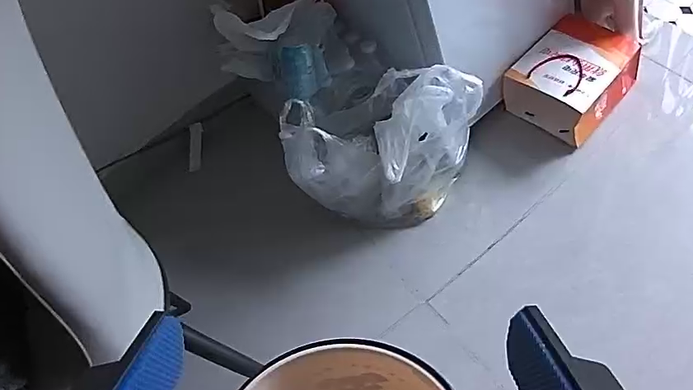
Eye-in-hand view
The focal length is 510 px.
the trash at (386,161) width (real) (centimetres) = 33.8
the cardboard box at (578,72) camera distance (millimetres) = 944
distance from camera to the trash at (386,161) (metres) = 0.856
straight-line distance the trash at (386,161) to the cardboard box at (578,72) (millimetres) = 460
